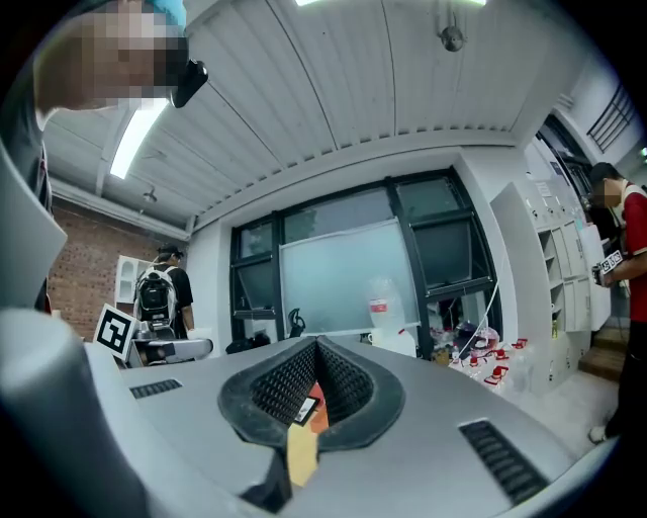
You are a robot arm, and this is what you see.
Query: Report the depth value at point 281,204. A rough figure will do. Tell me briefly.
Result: Roughly 2.0m from the viewpoint.
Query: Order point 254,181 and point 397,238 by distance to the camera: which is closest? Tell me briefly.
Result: Closer: point 397,238
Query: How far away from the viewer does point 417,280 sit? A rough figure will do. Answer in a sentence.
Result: The camera is 1.4m from point 417,280.
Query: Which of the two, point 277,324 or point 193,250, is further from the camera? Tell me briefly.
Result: Looks like point 193,250.
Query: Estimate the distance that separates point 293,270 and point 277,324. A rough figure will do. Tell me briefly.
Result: Around 0.7m, point to point.
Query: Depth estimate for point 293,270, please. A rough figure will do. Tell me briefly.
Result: Somewhere near 2.0m.
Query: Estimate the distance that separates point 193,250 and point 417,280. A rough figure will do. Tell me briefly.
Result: About 3.5m.
